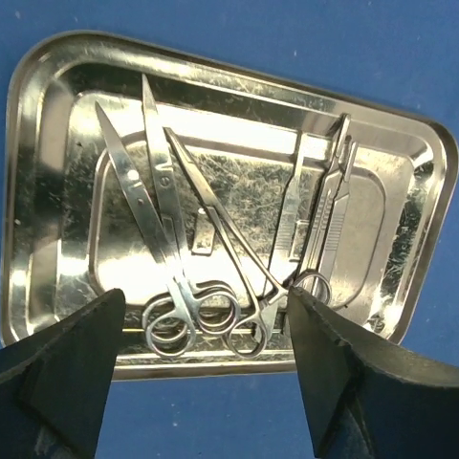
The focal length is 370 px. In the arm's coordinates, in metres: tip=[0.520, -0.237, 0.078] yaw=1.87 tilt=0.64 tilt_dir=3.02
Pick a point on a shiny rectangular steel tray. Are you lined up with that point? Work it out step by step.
Shiny rectangular steel tray: at (75, 246)
Going straight down, the gripper lands at: (180, 253)
Offset right in the image ~ -0.051 m
Offset up in the image ~ 0.007 m
Image right, in the arm's axes = (cos(yaw), sin(yaw)) = (cos(1.87), sin(1.87)) = (-0.295, 0.956)
Image up, in the arm's axes = (-sin(yaw), cos(yaw)) = (-0.956, -0.295)
Move = offset right * image right + offset up * image up = -0.051 * (-0.295, 0.956) + 0.007 * (-0.956, -0.295) = (0.008, -0.051) m
New position = tip + move = (0.520, -0.237) + (0.008, -0.051) = (0.528, -0.288) m
Length of the move = sqrt(0.008**2 + (-0.051)**2) = 0.052 m
Lined up (within 0.02 m)? 0.052 >= 0.02, so no
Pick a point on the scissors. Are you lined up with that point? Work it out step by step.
Scissors: at (213, 207)
Going straight down, the gripper lands at: (180, 253)
Offset right in the image ~ 0.019 m
Offset up in the image ~ 0.024 m
Image right, in the arm's axes = (cos(yaw), sin(yaw)) = (cos(1.87), sin(1.87)) = (-0.295, 0.956)
Image up, in the arm's axes = (-sin(yaw), cos(yaw)) = (-0.956, -0.295)
Move = offset right * image right + offset up * image up = 0.019 * (-0.295, 0.956) + 0.024 * (-0.956, -0.295) = (-0.029, 0.011) m
New position = tip + move = (0.520, -0.237) + (-0.029, 0.011) = (0.491, -0.226) m
Length of the move = sqrt((-0.029)**2 + 0.011**2) = 0.031 m
Lined up (within 0.02 m)? 0.031 >= 0.02, so no
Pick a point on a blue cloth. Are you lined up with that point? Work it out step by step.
Blue cloth: at (447, 61)
Going straight down, the gripper lands at: (180, 253)
Offset right in the image ~ 0.160 m
Offset up in the image ~ 0.104 m
Image right, in the arm's axes = (cos(yaw), sin(yaw)) = (cos(1.87), sin(1.87)) = (-0.295, 0.956)
Image up, in the arm's axes = (-sin(yaw), cos(yaw)) = (-0.956, -0.295)
Move = offset right * image right + offset up * image up = 0.160 * (-0.295, 0.956) + 0.104 * (-0.956, -0.295) = (-0.147, 0.122) m
New position = tip + move = (0.520, -0.237) + (-0.147, 0.122) = (0.373, -0.115) m
Length of the move = sqrt((-0.147)**2 + 0.122**2) = 0.191 m
Lined up (within 0.02 m)? 0.191 >= 0.02, so no
